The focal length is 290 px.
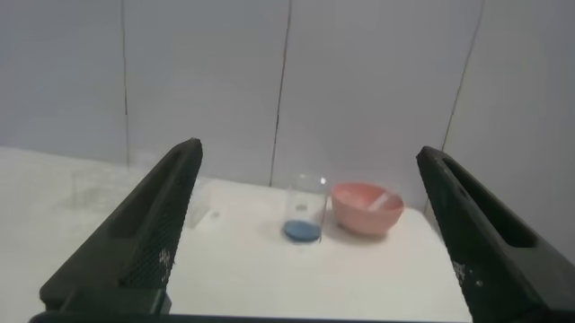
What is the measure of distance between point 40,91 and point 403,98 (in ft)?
3.049

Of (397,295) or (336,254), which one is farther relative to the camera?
(336,254)

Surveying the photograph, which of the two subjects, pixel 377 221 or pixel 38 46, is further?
pixel 38 46

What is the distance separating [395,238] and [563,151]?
0.458 meters

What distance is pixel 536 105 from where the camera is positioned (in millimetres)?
641

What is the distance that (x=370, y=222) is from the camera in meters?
0.536

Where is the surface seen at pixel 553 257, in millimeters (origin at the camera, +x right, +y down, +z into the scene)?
(68, 24, 73)

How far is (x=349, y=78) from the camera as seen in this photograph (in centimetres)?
67.5

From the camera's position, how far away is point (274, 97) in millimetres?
706

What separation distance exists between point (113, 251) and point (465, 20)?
30.23 inches

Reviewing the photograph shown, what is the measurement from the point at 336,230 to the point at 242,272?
229 millimetres

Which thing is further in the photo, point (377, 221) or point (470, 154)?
point (470, 154)

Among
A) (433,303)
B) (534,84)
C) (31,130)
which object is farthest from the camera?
(31,130)

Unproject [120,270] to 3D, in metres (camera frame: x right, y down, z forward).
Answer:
(-0.038, 0.024, 0.066)

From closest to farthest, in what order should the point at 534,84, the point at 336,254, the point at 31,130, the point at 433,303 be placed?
the point at 433,303, the point at 336,254, the point at 534,84, the point at 31,130

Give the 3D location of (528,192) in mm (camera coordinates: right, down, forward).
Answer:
(584, 67, 693)

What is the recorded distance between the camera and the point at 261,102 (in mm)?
712

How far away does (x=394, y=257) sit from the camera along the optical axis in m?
0.520

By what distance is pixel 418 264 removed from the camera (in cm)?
50.4

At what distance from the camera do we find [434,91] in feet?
2.172

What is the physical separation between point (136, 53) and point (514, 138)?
2.994ft

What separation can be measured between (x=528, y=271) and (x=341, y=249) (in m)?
0.474

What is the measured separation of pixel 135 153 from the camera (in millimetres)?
784
